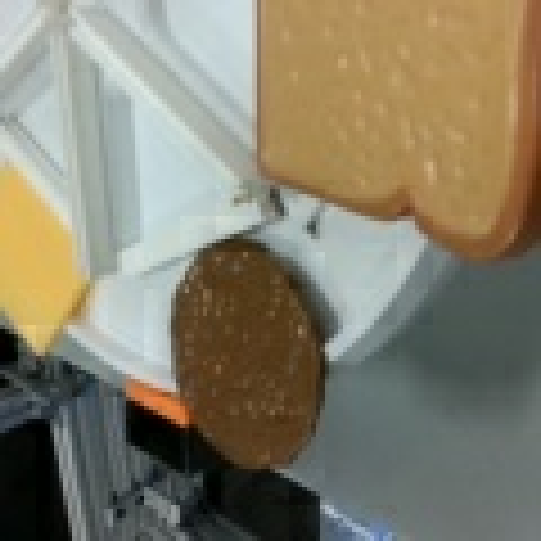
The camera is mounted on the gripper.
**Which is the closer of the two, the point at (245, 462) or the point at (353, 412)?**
The point at (245, 462)

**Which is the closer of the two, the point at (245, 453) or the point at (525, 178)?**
The point at (525, 178)

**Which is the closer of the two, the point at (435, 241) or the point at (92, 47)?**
The point at (435, 241)

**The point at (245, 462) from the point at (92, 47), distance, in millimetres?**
132 mm

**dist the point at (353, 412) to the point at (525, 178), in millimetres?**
229 mm

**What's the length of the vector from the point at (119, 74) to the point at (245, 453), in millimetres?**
119 mm

